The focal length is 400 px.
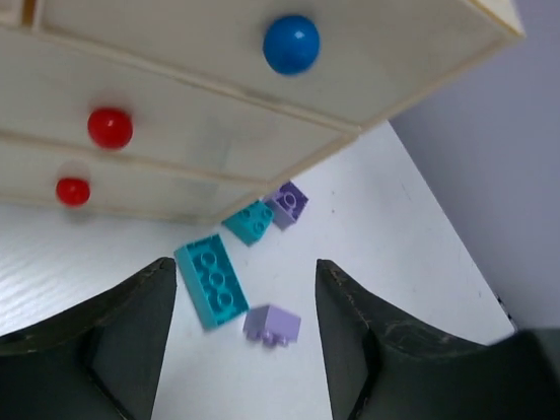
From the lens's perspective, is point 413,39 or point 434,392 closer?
point 434,392

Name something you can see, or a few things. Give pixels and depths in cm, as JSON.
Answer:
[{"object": "blue knob", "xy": [291, 44], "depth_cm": 12.7}, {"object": "red knob", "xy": [111, 127], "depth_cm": 16.3}, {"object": "long teal brick", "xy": [212, 281], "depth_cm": 29.4}]

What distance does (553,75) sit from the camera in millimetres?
472

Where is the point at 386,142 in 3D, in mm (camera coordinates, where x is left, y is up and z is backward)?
(-135, 86, -521)

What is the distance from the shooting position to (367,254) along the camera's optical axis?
43.1cm

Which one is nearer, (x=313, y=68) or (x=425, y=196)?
(x=313, y=68)

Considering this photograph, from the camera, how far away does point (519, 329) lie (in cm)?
63.2

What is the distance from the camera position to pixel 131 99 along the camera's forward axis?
6.32 inches

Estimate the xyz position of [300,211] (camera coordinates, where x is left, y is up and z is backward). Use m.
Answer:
(-0.018, -0.002, -0.361)

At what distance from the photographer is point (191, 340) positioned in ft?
0.928

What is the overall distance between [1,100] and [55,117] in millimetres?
20

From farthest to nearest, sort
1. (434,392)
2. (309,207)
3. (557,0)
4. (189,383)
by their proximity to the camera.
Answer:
(557,0) → (309,207) → (189,383) → (434,392)

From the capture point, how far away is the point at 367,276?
1.375 feet

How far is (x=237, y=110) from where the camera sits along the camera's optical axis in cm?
17.3

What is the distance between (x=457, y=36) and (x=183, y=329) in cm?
24.1

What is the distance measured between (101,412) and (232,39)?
116mm

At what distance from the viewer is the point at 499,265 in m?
0.607

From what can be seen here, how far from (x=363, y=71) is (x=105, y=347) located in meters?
0.136
